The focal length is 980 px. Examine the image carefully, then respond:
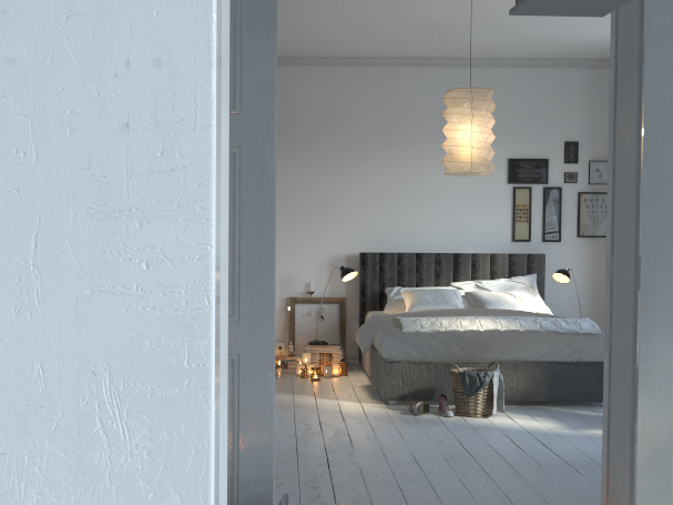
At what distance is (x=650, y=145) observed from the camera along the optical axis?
3.47 meters

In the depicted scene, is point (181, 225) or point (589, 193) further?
point (589, 193)

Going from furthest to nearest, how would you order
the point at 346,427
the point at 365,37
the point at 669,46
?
the point at 365,37
the point at 346,427
the point at 669,46

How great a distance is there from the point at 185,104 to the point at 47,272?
0.28 ft

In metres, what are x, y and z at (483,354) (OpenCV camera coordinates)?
(1.03, 0.72, 6.94)

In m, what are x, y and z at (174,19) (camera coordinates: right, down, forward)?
(-0.06, -0.09, 0.38)

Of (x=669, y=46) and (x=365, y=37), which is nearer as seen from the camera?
(x=669, y=46)

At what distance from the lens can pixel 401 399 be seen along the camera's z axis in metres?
6.93

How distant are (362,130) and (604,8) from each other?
6.81 m

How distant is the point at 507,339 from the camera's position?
696 centimetres

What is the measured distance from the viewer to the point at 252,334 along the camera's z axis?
3397 millimetres

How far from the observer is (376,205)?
9.11 meters

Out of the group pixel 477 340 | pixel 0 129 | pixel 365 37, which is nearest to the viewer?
pixel 0 129

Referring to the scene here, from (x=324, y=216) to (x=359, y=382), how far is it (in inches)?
68.9

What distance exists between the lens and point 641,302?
137 inches

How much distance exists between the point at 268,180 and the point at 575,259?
632 cm

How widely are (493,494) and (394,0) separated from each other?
369cm

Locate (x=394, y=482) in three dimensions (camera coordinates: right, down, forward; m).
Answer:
(0.28, 1.11, 4.75)

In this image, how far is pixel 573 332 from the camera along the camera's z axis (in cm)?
701

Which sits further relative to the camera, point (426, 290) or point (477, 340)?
point (426, 290)

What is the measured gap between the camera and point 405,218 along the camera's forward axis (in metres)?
9.12

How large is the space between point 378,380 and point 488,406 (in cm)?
107

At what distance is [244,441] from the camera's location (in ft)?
11.2
